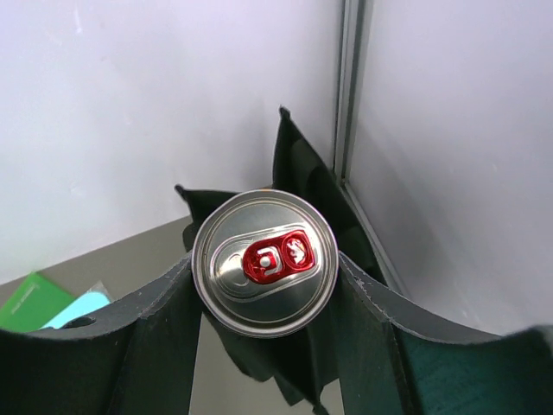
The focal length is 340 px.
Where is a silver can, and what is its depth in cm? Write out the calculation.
Pixel: (265, 250)
Endpoints: (209, 308), (323, 217)
Size in the image = √((323 - 209)² + (308 - 217)²) = 146 px
Real size ≈ 5.1 cm
Depth = focal length · real size / size in the image = 340 · 5.1 / 146 = 11.9 cm
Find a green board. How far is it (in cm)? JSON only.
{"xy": [37, 300], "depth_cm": 60.1}
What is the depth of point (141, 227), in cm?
63.5
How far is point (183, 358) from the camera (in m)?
0.10
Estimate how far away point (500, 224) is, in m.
0.30
